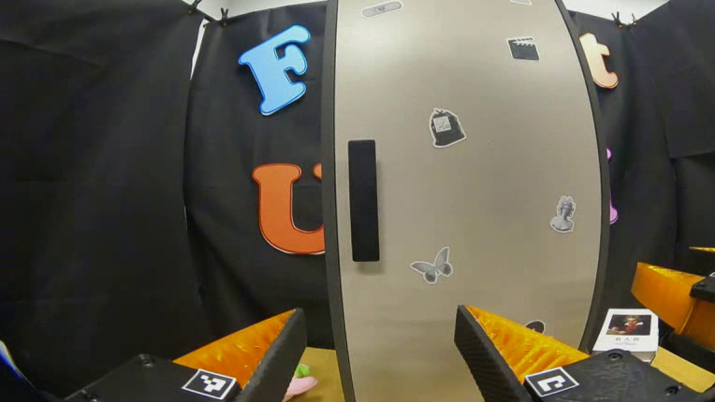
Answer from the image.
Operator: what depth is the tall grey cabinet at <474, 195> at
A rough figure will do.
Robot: 31cm.
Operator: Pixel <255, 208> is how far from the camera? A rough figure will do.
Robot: 83cm.
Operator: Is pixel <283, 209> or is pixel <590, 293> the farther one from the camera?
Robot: Pixel <283, 209>.
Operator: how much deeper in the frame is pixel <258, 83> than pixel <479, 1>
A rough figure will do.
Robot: 55cm.
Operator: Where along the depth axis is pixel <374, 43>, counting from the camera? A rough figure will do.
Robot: 32cm.
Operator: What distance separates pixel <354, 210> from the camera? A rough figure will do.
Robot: 30cm.
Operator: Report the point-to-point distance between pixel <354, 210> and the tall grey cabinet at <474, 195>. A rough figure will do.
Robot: 13cm.
